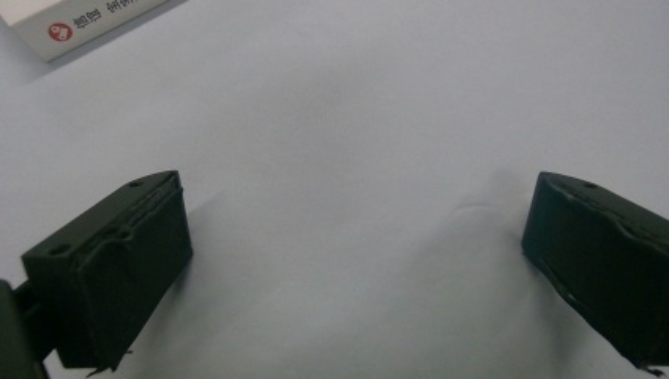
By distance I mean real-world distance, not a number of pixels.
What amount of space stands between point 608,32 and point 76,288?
180mm

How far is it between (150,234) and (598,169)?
0.405 feet

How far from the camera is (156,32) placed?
129 mm

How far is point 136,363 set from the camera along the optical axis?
80 millimetres

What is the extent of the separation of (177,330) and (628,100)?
0.159m

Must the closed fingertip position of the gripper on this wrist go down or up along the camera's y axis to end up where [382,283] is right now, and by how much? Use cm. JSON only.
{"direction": "down", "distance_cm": 2.4}

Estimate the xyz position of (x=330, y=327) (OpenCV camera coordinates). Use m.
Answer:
(-0.001, 0.037, 0.091)

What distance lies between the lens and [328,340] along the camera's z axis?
0.295ft

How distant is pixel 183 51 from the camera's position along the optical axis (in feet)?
0.414

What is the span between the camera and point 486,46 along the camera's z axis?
0.416 ft

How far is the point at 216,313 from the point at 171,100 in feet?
0.242

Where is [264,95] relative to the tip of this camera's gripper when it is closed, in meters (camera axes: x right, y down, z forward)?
(-0.034, -0.035, 0.007)

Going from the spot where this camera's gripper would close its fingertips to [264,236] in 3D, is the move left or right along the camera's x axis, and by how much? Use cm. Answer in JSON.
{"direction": "left", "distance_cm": 3.0}

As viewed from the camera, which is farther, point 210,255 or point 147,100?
point 147,100

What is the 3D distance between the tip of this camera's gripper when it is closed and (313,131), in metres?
0.027

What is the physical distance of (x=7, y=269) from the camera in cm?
8.7

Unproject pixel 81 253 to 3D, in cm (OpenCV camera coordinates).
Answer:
(-4.1, 1.0, 5.5)

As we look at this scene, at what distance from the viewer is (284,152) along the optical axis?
11.1cm

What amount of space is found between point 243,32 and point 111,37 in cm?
5.0

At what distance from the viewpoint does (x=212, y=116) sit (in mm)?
116

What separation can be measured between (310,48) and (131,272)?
97mm

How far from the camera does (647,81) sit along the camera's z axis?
120mm

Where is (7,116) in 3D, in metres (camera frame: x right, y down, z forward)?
(-0.106, -0.024, 0.110)
